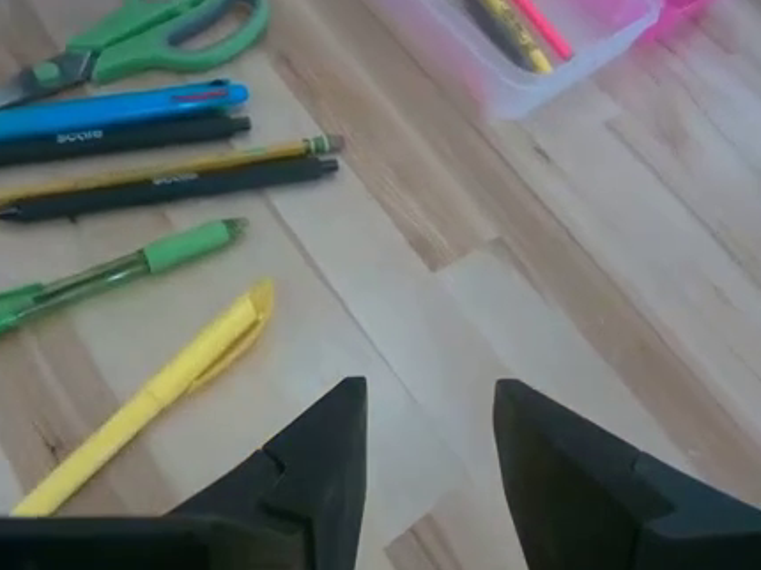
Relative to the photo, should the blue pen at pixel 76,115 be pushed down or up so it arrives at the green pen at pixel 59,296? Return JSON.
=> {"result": "down"}
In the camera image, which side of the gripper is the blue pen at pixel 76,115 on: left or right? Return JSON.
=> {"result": "left"}
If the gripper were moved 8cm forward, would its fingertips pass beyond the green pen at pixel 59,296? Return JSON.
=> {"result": false}
